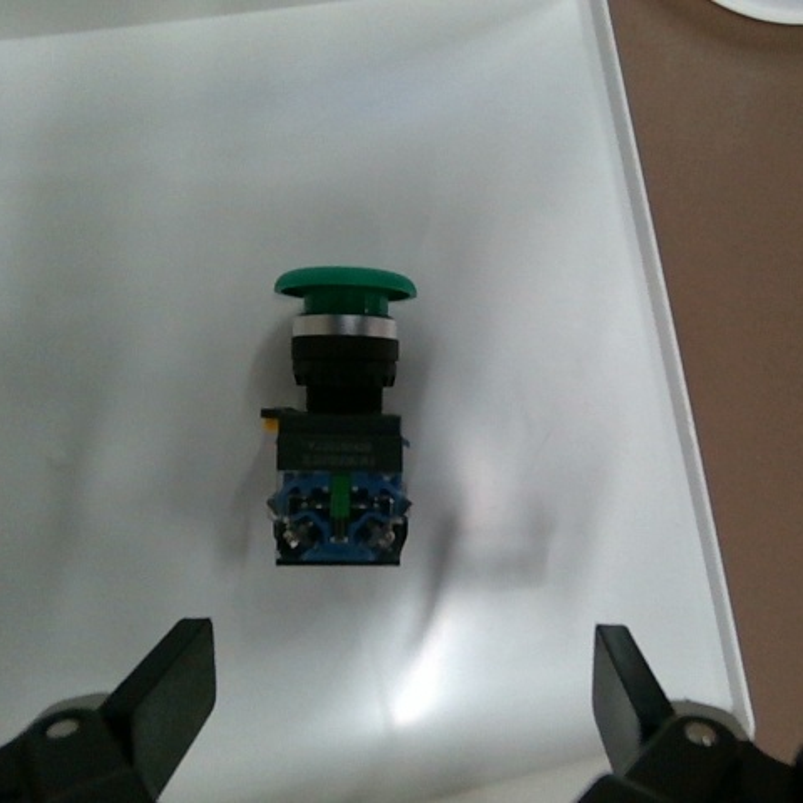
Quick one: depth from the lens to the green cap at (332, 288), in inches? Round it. 7
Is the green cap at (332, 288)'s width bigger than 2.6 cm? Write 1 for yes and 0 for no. 0
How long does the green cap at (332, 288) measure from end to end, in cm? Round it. 4
